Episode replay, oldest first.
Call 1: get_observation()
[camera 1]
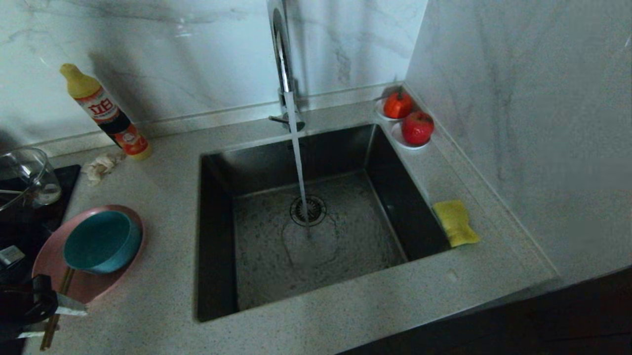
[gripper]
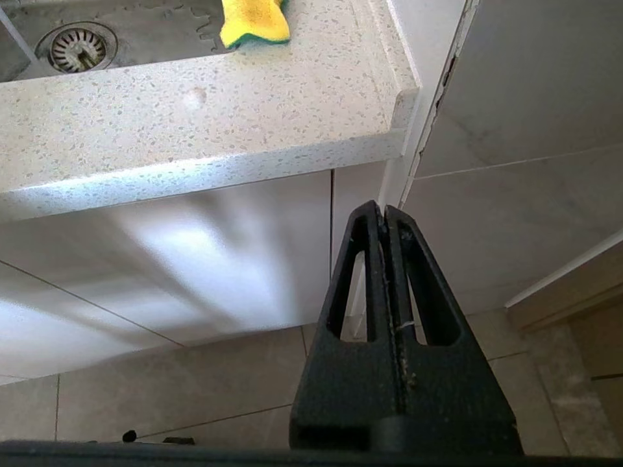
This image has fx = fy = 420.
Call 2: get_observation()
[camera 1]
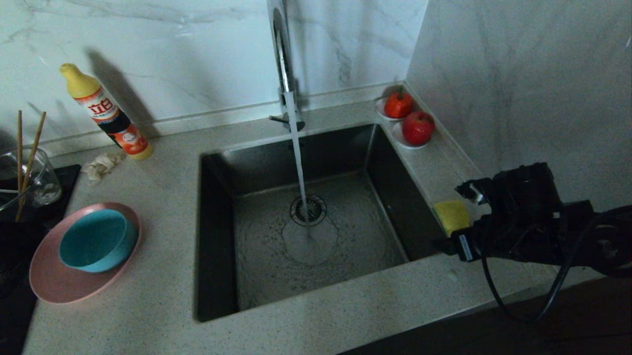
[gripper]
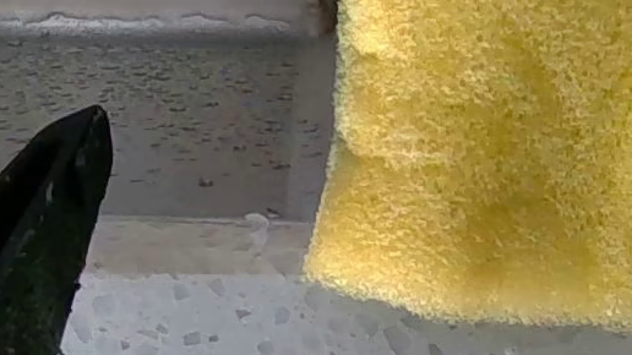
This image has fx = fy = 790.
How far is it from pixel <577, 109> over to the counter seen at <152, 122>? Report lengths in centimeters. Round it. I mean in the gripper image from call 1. 34 centimeters.
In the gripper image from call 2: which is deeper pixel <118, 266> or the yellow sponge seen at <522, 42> Pixel <118, 266>.
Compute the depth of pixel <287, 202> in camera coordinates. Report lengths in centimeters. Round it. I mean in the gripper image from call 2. 15 centimeters.
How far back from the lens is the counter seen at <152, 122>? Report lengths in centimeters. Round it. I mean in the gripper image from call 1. 33 centimeters.
